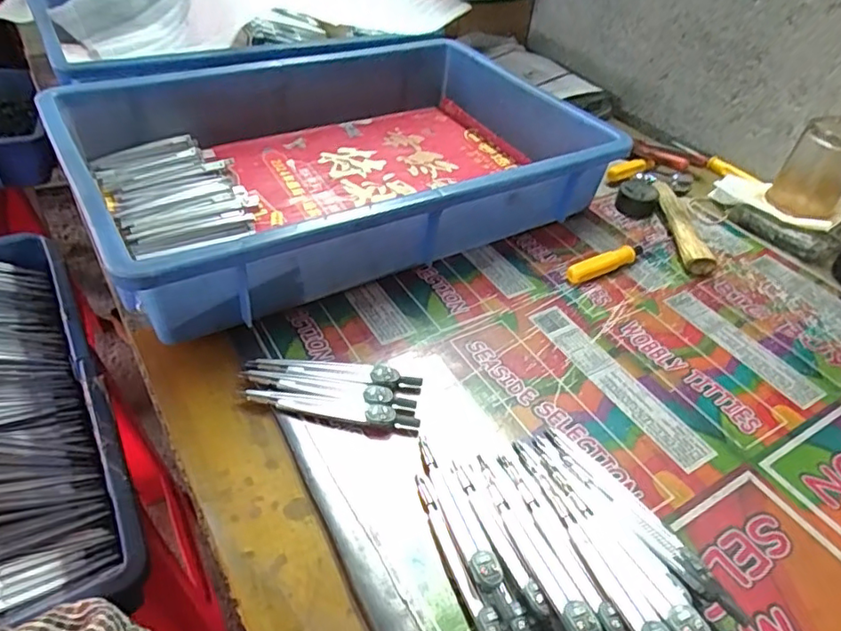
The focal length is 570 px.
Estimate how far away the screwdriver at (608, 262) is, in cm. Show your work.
Edges: (565, 278), (642, 248)
Physical size across the line of sight ≈ 7.1 cm
Size in pixels = sqrt((642 - 565)^2 + (278 - 248)^2) = 83 px
Depth = focal length * physical size / size in pixels = 570 * 7.1 / 83 = 48.8 cm
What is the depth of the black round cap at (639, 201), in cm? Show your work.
Edges: (615, 200), (658, 200)
Physical size across the line of sight ≈ 4.3 cm
Size in pixels = 658 - 615 = 43 px
Depth = focal length * physical size / size in pixels = 570 * 4.3 / 43 = 57.0 cm
